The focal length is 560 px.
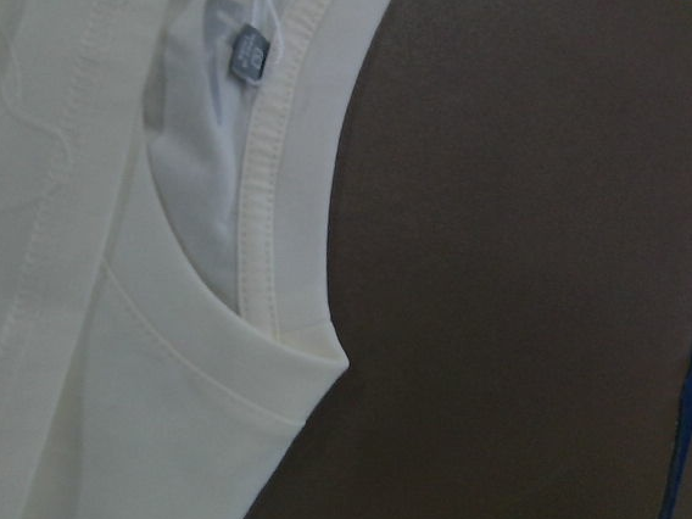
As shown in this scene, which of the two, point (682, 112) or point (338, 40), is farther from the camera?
point (682, 112)

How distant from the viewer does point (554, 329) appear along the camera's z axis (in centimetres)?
20.3

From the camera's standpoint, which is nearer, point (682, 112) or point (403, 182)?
point (403, 182)

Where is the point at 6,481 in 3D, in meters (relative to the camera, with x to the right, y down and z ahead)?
(-0.096, 0.063, 0.157)

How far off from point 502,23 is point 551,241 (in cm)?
7.8

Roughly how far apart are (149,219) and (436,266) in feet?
0.306

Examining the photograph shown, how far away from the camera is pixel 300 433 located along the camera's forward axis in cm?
18.0

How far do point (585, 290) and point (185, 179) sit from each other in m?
0.145

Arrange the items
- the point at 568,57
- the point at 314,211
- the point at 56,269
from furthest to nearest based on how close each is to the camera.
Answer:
the point at 568,57 → the point at 314,211 → the point at 56,269

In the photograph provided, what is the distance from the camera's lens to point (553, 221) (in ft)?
0.662

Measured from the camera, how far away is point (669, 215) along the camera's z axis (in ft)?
0.704

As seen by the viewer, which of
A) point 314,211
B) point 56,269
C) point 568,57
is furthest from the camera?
point 568,57

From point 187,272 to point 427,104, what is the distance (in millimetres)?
95

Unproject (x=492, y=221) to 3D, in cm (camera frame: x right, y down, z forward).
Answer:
(5.1, -1.3, 19.6)

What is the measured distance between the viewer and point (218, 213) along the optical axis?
17.1 cm

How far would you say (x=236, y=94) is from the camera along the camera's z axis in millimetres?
172

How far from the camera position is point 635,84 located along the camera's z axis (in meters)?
0.210

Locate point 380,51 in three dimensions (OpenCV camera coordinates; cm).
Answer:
(1.1, -6.8, 18.5)

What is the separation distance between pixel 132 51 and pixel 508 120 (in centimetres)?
12.3

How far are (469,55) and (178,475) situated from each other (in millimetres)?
165

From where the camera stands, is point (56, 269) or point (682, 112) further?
point (682, 112)

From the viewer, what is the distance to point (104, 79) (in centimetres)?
16.2

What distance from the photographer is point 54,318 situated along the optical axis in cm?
16.0
